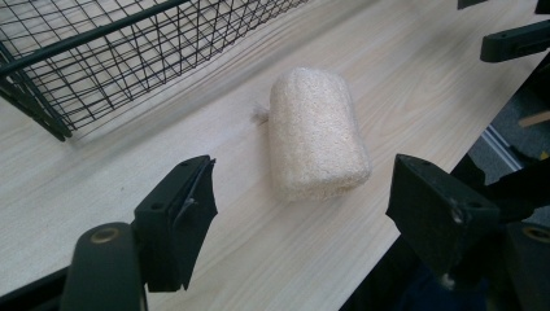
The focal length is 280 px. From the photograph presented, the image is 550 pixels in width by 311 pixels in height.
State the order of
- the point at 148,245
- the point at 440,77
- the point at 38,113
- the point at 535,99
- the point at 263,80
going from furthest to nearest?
1. the point at 535,99
2. the point at 440,77
3. the point at 263,80
4. the point at 38,113
5. the point at 148,245

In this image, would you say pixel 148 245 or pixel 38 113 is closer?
pixel 148 245

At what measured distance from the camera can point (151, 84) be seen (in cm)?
21.0

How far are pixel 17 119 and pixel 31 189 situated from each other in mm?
48

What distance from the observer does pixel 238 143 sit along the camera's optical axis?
0.216 metres

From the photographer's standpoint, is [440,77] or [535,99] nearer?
[440,77]

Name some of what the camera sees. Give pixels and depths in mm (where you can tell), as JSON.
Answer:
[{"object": "wire basket", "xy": [96, 71]}, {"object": "loofah roll", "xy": [315, 132], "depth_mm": 169}]

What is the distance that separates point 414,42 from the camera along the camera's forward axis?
30.3cm

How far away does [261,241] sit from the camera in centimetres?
20.0

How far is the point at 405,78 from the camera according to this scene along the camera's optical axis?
28.4 centimetres

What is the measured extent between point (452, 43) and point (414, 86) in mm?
92

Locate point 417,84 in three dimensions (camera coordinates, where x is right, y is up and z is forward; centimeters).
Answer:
(14.5, 7.2, 28.6)

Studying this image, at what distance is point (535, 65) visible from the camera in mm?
348

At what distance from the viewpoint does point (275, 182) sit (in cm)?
18.2

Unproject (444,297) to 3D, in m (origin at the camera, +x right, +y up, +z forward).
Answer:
(0.156, -0.131, 0.257)

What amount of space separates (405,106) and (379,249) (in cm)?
13.9

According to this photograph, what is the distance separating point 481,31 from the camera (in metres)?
0.341

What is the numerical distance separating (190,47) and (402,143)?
204 mm
